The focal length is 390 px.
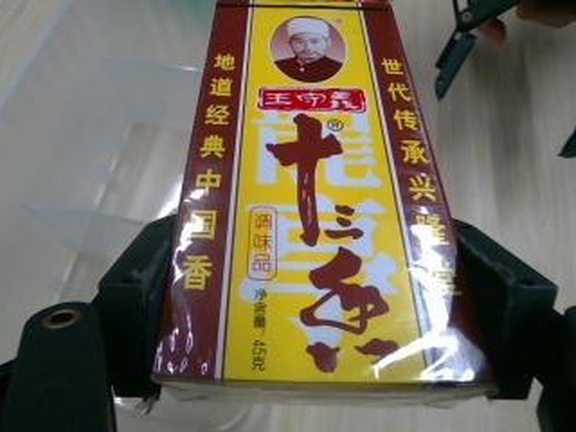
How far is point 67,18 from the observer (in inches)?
7.72

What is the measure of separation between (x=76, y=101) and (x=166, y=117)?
0.064 m

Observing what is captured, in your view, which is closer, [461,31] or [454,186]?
[461,31]

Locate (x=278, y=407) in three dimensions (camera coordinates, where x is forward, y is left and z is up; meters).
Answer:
(0.203, 0.005, -0.100)

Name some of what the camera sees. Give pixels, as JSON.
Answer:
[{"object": "box", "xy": [314, 216]}]

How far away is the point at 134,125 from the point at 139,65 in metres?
0.062

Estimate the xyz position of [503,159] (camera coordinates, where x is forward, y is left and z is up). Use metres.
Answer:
(0.278, -0.150, 0.040)

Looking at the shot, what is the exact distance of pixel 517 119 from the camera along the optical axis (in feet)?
0.965

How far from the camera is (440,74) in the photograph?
0.235 meters

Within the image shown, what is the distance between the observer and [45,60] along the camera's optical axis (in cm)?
18.7

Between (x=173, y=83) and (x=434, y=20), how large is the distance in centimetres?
23.6

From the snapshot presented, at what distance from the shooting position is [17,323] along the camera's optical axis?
0.197m

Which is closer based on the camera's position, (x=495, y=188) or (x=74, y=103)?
(x=74, y=103)

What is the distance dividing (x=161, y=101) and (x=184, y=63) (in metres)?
0.068

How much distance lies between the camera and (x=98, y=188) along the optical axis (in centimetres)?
24.7

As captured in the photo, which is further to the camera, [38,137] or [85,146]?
[85,146]

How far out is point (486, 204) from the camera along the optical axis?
262mm

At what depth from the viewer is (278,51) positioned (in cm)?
10.8
